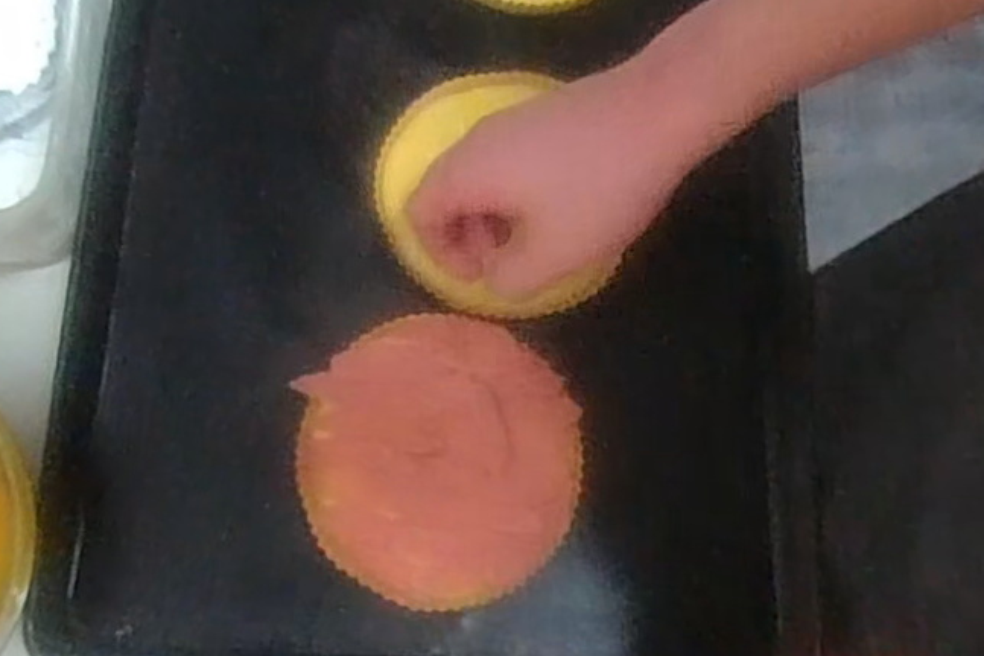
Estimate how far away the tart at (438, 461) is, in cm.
51.8
